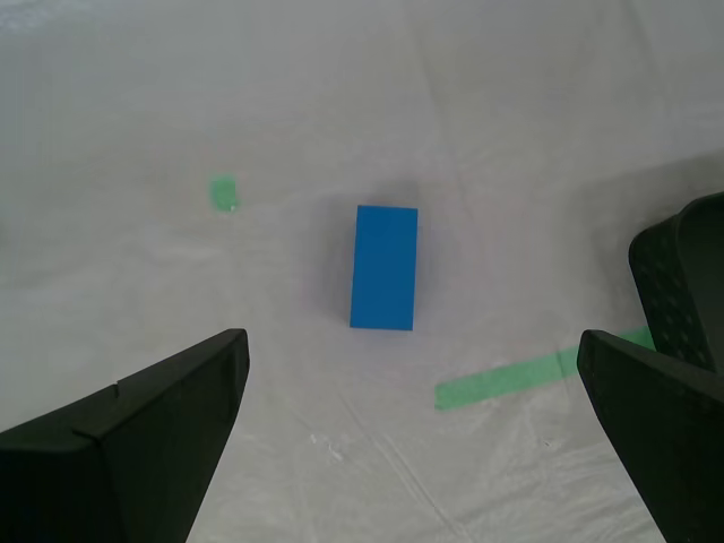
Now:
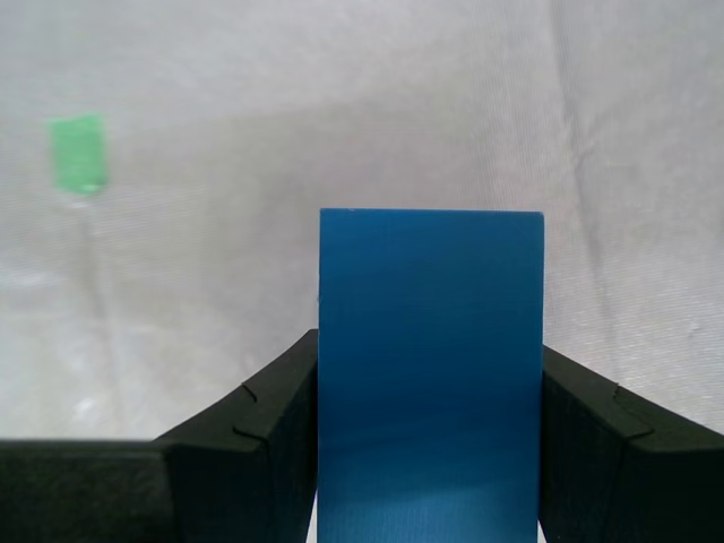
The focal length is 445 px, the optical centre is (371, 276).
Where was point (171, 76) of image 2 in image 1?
[268, 153]
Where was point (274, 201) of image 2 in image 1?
[321, 208]
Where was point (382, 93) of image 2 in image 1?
[368, 155]
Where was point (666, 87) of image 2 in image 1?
[497, 143]
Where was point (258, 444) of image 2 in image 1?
on the gripper
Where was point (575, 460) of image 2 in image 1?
on the gripper
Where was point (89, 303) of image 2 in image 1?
[233, 263]
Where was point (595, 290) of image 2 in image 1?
[475, 236]
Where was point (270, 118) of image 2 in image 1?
[316, 169]
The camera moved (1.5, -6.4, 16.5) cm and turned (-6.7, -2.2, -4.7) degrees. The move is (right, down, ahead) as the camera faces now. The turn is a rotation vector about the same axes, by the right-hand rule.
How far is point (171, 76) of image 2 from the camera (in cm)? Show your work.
In image 1: (268, 153)
Lens distortion: small
Corrected for the turn = (268, 153) rotated by (6.7, 2.2, 4.7) degrees = (295, 88)
Disparity in x = 295 - 171 = 124 px
Pixels from centre = 295 - 371 = -76 px
Depth = (focal length * move right - pixels from centre * move ahead) / disparity = (445 * 1.5 - (-76) * 16.5) / 124 = (667.5 - (-1254)) / 124 = 1921.5 / 124 = 15.5 cm
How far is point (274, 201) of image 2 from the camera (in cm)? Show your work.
In image 1: (321, 208)
Lens distortion: small
Corrected for the turn = (321, 208) rotated by (6.7, 2.2, 4.7) degrees = (345, 151)
Disparity in x = 345 - 274 = 71 px
Pixels from centre = 345 - 371 = -26 px
Depth = (focal length * move right - pixels from centre * move ahead) / disparity = (445 * 1.5 - (-26) * 16.5) / 71 = (667.5 - (-429)) / 71 = 1096.5 / 71 = 15.4 cm
